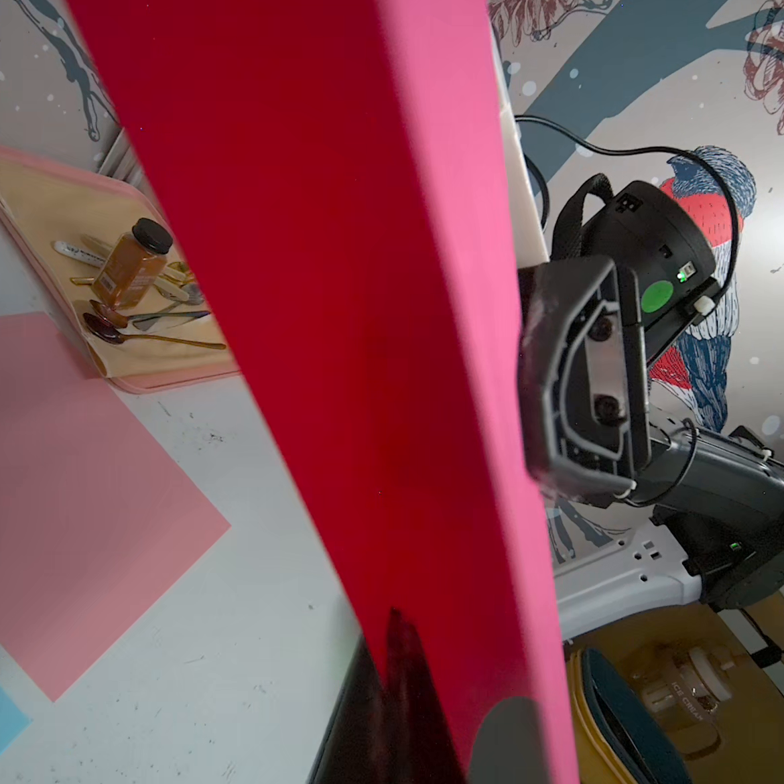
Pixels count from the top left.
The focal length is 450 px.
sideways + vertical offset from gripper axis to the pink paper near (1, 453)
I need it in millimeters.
Go 313 millimetres to the left and 124 millimetres down.
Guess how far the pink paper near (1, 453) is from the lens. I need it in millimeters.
Its depth is about 368 millimetres.
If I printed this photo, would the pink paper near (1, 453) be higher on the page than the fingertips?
Yes.
